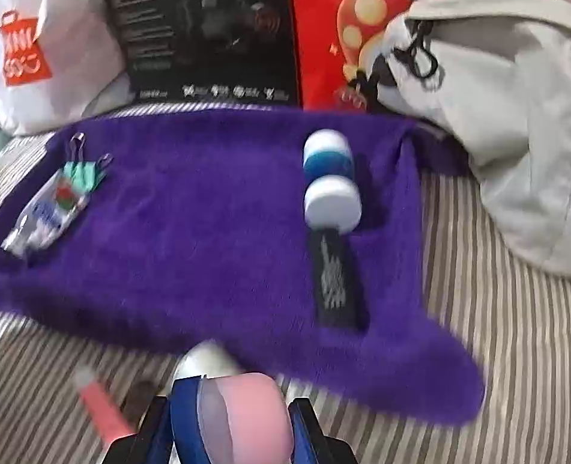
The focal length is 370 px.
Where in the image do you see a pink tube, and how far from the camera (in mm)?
[104, 404], 160 mm

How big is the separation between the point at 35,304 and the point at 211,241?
125mm

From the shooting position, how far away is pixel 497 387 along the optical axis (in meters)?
0.170

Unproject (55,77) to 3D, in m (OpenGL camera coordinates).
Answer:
(-0.257, 0.201, -0.352)

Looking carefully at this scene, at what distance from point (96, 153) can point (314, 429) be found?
1.133 ft

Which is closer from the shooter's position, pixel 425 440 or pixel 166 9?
pixel 425 440

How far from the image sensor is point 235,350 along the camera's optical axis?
0.170 metres

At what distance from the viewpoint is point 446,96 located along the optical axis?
0.212 meters

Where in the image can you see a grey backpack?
(554, 133)

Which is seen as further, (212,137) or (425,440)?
(212,137)

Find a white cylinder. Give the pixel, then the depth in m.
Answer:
(206, 362), 0.159 m

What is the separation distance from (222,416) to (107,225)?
217 mm

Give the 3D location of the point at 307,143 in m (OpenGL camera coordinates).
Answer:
(0.017, 0.067, -0.275)

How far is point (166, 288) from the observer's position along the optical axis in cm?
22.0

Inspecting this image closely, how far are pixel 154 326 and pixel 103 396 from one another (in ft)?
0.161

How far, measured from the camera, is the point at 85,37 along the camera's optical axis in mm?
344

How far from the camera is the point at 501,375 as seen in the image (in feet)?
0.572

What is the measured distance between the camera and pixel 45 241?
0.813 feet

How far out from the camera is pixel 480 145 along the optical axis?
21.1cm

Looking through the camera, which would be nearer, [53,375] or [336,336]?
[336,336]
